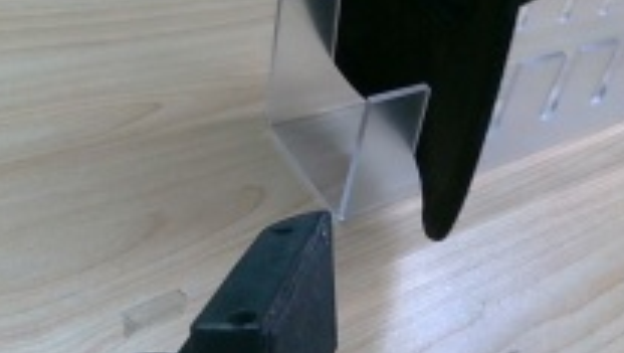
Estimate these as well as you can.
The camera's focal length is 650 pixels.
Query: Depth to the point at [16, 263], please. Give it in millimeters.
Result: 244 mm
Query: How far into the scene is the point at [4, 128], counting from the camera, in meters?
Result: 0.287 m
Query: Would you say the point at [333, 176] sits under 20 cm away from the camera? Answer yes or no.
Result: No
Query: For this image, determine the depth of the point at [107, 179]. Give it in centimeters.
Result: 27.6 cm
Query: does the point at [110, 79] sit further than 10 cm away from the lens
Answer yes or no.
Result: Yes
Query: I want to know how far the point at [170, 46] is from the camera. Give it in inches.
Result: 13.4 in
